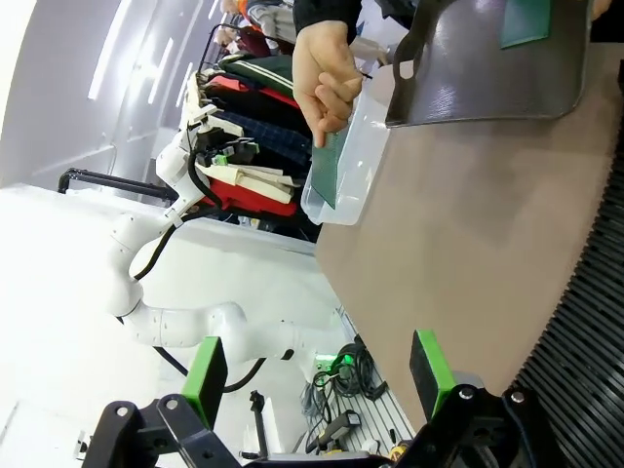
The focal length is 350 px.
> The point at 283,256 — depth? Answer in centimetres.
About 216.1 cm.
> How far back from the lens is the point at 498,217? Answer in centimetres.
About 42.5 cm.
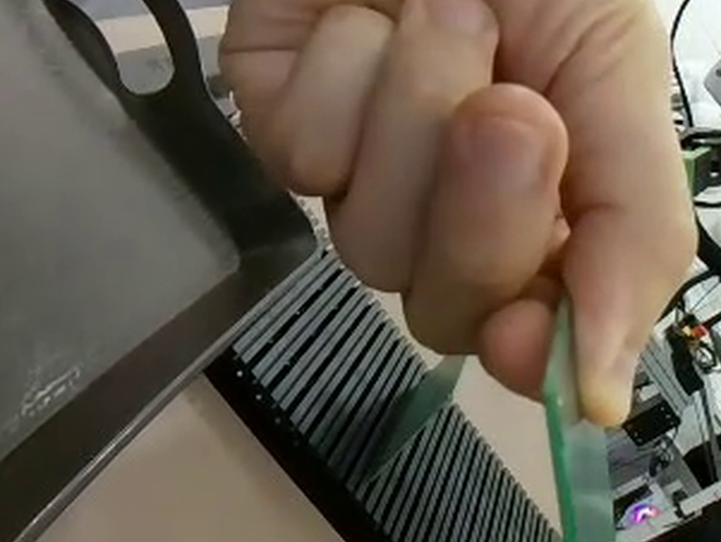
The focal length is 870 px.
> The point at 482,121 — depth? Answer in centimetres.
About 14.4 cm.
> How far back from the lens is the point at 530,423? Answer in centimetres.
About 77.0 cm.
